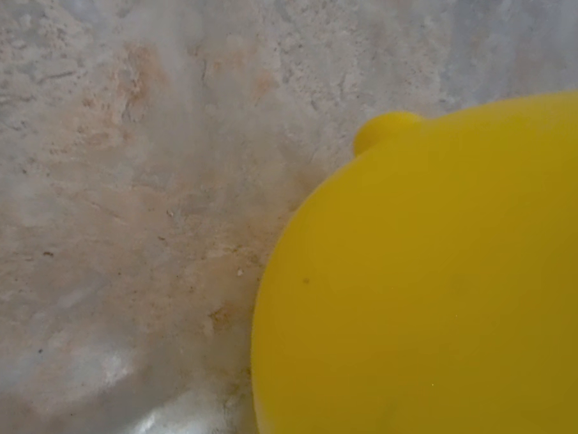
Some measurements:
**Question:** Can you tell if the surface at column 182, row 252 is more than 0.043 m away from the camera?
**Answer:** yes

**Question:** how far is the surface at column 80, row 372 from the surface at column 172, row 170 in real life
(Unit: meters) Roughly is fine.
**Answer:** The distance from the surface at column 172, row 170 to the surface at column 80, row 372 is 0.05 m.

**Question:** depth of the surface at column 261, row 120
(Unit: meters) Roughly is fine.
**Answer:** The photo places the surface at column 261, row 120 at a depth of 0.11 m.

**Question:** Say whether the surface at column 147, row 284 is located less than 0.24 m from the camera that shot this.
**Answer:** yes

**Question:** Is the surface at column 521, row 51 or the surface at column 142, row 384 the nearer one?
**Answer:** Of the two, the surface at column 521, row 51 and the surface at column 142, row 384, the one nearest the camera is the surface at column 142, row 384.

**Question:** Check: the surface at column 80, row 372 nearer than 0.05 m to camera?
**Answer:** no

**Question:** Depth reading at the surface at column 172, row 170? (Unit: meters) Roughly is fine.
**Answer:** From the lens, the surface at column 172, row 170 is about 0.10 m away.

